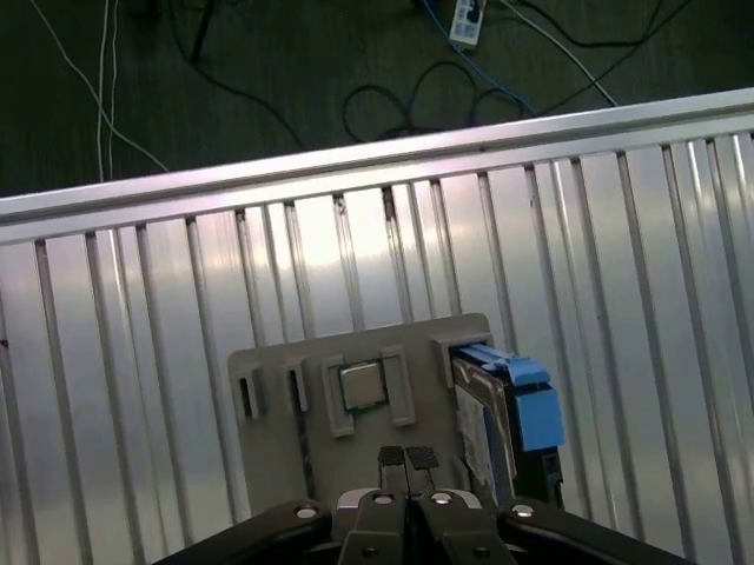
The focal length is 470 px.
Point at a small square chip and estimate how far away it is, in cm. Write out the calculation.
Pixel: (359, 385)
Edges: (358, 363), (367, 407)
Size in pixels = sqrt((367 - 358)^2 + (407 - 363)^2) = 45 px
Real size ≈ 3.4 cm
Distance = focal length * real size / size in pixels = 470 * 3.4 / 45 = 35.5 cm
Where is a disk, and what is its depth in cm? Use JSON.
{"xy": [510, 413], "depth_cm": 22.2}
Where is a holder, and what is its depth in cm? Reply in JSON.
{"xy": [272, 471], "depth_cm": 36.1}
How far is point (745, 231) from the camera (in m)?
0.391
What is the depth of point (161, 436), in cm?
36.7
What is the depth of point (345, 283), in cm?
37.7
